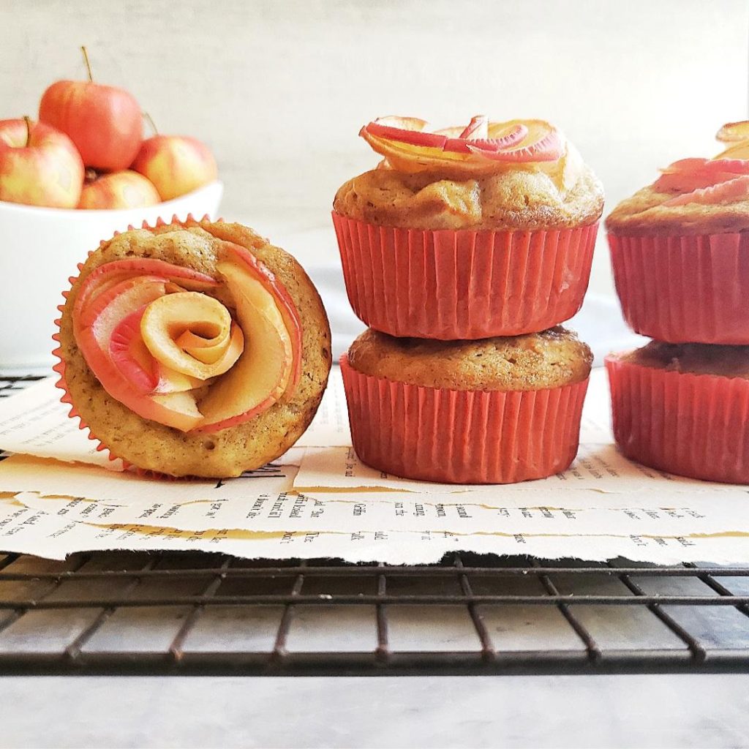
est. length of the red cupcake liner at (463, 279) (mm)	65
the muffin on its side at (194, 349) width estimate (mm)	70
